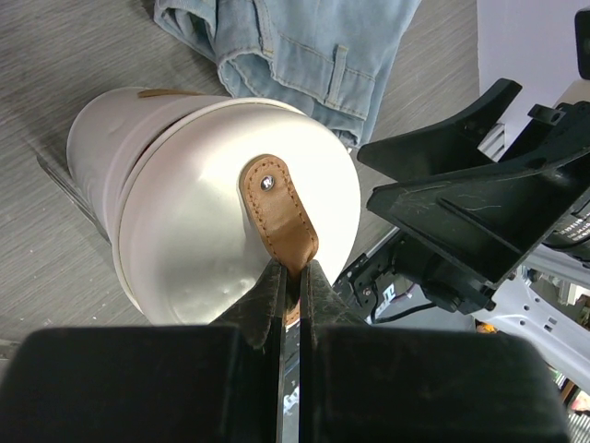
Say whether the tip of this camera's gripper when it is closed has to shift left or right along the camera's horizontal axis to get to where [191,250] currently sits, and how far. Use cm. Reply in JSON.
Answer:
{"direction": "left", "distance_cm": 3.4}

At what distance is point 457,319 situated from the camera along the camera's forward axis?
781 millimetres

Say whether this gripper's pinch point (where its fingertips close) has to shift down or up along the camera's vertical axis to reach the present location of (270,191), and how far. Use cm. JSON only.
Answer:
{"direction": "up", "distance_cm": 2.8}

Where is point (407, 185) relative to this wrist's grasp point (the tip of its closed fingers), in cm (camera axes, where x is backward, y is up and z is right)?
(-3.8, 3.6, 6.1)

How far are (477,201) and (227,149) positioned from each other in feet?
0.44

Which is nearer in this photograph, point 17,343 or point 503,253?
point 503,253

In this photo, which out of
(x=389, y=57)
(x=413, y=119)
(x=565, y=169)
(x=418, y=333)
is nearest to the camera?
(x=418, y=333)

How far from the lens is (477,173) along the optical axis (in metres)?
0.18

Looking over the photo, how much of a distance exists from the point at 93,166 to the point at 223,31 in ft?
0.45

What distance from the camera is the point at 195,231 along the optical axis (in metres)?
0.12

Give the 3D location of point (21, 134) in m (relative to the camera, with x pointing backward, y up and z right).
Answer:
(-0.240, 0.060, -0.184)

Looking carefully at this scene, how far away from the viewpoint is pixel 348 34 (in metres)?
0.35

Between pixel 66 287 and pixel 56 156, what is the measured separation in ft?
0.34

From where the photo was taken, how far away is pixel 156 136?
130 millimetres

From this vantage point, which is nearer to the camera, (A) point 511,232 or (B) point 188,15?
(A) point 511,232

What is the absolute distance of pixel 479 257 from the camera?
7.81 inches

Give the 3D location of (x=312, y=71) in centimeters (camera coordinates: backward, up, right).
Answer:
(-33.3, 14.0, 1.6)

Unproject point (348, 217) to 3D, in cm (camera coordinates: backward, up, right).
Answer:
(-16.4, 0.3, 2.4)

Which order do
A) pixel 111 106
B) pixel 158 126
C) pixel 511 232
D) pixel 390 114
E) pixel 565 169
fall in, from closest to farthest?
pixel 158 126 < pixel 565 169 < pixel 511 232 < pixel 111 106 < pixel 390 114

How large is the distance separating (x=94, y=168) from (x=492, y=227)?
204 millimetres

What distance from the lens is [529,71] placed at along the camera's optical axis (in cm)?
53.7

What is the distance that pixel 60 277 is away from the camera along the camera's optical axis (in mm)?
283

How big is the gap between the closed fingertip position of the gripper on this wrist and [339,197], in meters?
0.04

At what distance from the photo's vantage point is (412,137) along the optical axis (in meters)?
0.27

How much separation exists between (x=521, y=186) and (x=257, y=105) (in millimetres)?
136

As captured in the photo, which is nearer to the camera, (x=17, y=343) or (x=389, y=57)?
(x=17, y=343)

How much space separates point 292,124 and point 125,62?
0.653ft
